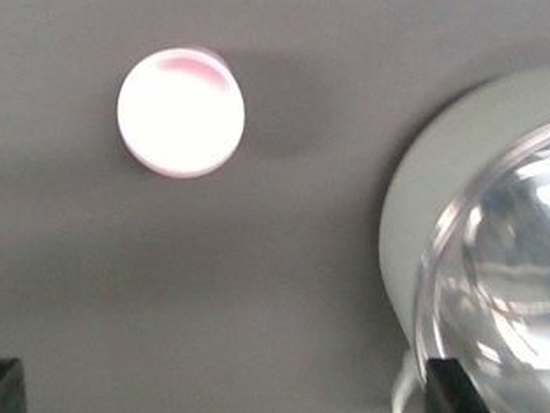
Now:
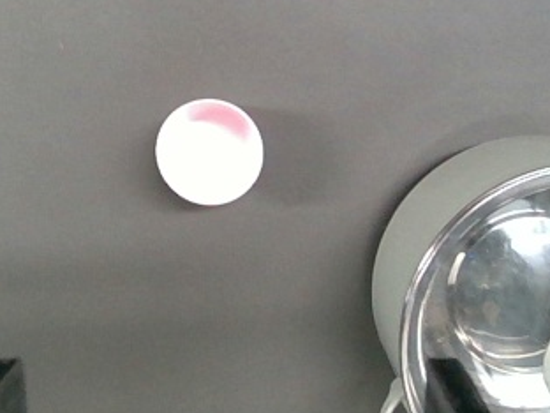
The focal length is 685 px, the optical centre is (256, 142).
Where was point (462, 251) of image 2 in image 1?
[481, 204]
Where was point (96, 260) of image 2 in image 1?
[69, 231]
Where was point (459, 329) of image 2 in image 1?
[478, 287]
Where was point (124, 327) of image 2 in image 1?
[107, 300]
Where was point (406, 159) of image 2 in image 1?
[412, 99]
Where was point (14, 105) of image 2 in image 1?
out of view
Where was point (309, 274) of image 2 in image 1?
[308, 232]
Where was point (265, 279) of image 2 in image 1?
[259, 241]
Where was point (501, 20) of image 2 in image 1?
out of view
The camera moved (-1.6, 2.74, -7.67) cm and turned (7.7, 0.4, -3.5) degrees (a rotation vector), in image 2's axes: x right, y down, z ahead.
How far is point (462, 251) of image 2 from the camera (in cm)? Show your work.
Same point in image 1: (481, 204)
Lens distortion: small
Corrected for the turn = (481, 204) rotated by (-7.7, -0.4, 3.5) degrees = (474, 312)
Shift in y = 312 − 251 = 61 px
Pixels from centre = 312 − 142 = 170 px
Depth = (focal length × move down − pixels from centre × move ahead) ÷ shift = (685 × 2.74 − 170 × (-7.67)) ÷ 61 = (1876.9 − (-1303.9)) ÷ 61 = 3180.8 ÷ 61 = 52.1 cm
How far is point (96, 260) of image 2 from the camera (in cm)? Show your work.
Same point in image 1: (69, 231)
Lens distortion: small
Corrected for the turn = (69, 231) rotated by (-7.7, -0.4, 3.5) degrees = (51, 315)
Shift in y = 315 − 260 = 55 px
Pixels from centre = 315 − 142 = 173 px
Depth = (focal length × move down − pixels from centre × move ahead) ÷ shift = (685 × 2.74 − 173 × (-7.67)) ÷ 55 = (1876.9 − (-1326.91)) ÷ 55 = 3203.81 ÷ 55 = 58.3 cm
